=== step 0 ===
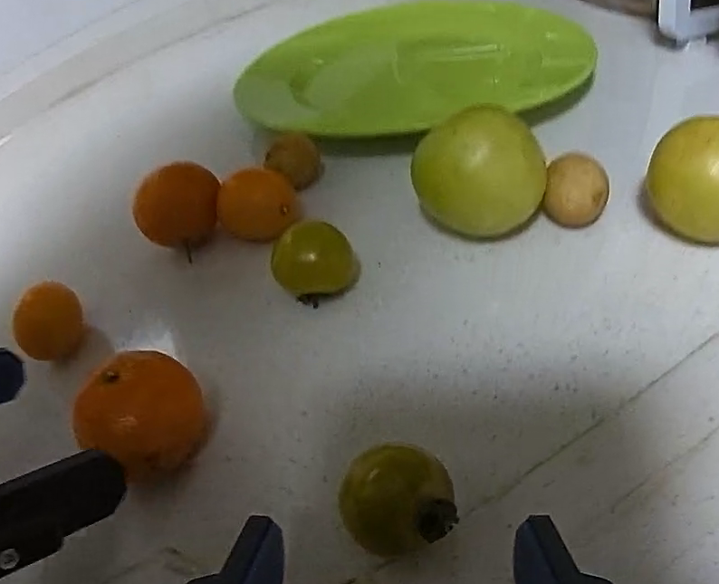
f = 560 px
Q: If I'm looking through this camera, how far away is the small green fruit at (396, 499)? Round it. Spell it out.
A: twelve centimetres
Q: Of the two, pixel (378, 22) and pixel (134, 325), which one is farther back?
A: pixel (378, 22)
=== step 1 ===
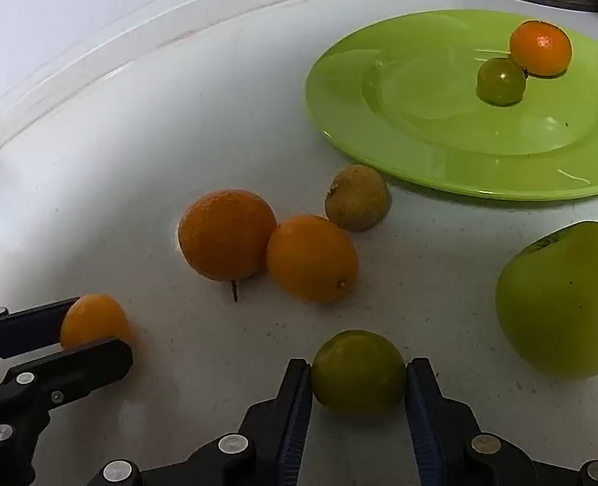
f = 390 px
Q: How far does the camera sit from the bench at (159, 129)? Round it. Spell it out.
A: twenty-nine centimetres
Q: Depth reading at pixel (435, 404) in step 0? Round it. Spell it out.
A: sixteen centimetres
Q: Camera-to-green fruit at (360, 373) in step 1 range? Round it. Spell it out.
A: eleven centimetres
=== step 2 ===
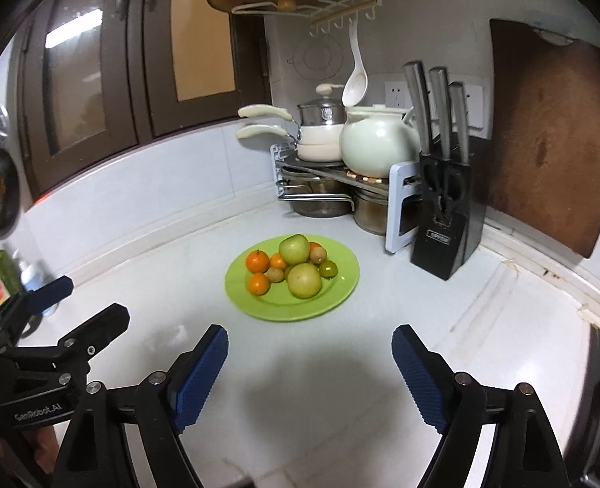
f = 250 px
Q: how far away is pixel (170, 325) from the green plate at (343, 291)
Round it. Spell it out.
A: twenty-eight centimetres
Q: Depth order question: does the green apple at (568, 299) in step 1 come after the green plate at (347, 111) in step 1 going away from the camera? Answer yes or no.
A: no
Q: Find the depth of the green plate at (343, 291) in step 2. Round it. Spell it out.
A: thirty-five centimetres
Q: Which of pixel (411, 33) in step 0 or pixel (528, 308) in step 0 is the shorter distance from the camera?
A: pixel (528, 308) in step 0
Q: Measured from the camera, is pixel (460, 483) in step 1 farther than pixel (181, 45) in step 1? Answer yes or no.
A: no
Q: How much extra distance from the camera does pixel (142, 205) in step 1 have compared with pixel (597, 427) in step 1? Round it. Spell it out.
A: fourteen centimetres
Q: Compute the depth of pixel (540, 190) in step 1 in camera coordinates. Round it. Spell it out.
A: fourteen centimetres
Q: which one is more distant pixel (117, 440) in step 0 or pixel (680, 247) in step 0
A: pixel (680, 247) in step 0
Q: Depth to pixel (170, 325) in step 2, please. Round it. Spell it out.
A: thirty-four centimetres
